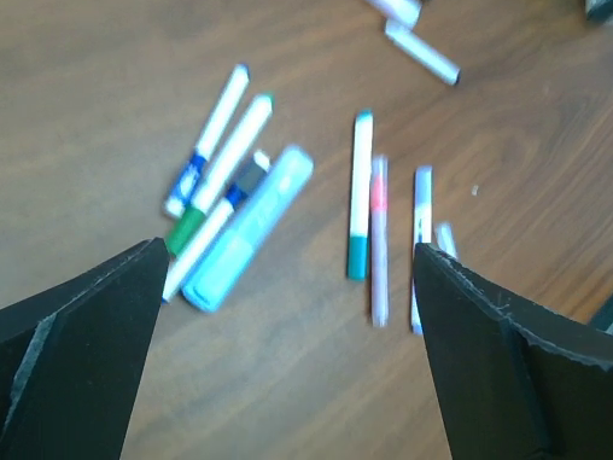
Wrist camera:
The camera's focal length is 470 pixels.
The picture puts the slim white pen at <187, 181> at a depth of 28 cm.
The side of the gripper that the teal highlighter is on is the left.
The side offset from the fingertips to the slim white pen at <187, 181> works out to 7 cm left.
